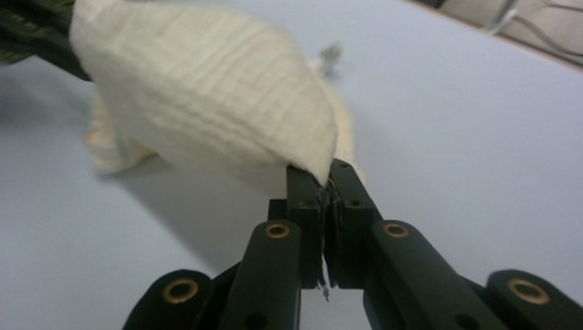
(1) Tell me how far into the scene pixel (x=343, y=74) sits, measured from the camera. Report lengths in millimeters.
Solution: 291 mm
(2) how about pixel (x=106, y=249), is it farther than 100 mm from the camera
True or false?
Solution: true
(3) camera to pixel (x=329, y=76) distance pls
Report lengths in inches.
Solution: 11.4 in
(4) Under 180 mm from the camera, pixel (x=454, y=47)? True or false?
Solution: false
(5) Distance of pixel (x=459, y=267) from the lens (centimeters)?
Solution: 19.2 cm
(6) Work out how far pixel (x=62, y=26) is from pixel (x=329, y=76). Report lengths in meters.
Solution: 0.211 m
